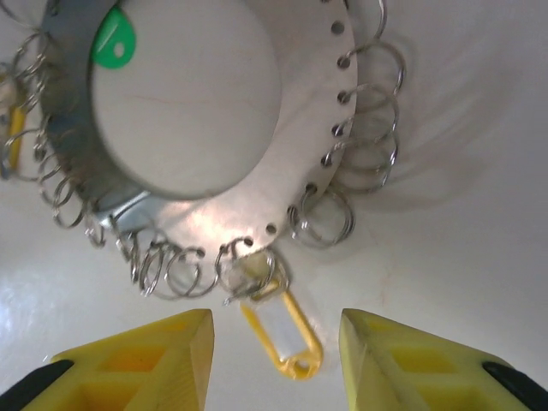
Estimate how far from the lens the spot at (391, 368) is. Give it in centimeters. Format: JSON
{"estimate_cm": 6.2}

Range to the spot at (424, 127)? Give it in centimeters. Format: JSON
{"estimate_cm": 11.9}

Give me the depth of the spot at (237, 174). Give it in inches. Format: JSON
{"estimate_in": 5.4}

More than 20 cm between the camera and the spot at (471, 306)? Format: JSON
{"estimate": false}

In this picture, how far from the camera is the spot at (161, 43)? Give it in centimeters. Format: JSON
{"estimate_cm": 13.5}

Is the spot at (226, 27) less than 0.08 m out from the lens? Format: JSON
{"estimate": false}

